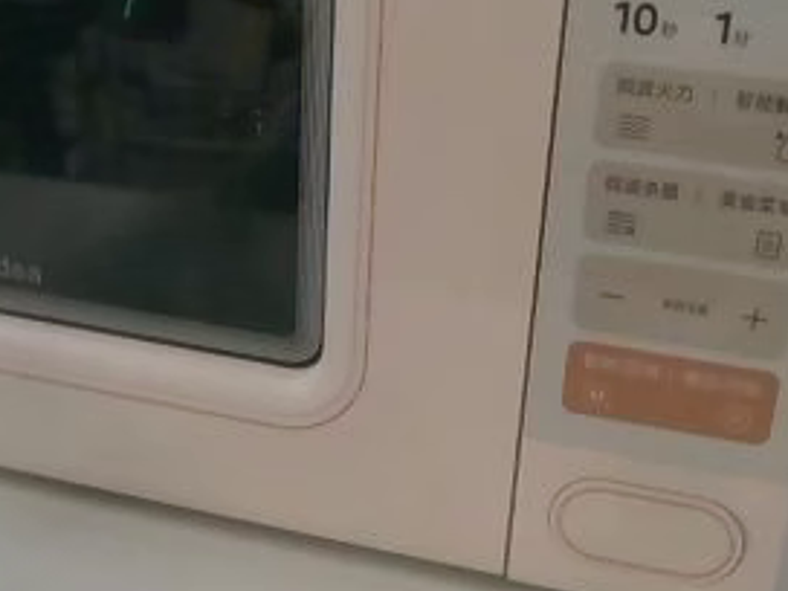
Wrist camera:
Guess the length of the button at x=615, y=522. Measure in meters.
0.056 meters
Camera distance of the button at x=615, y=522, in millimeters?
339 millimeters
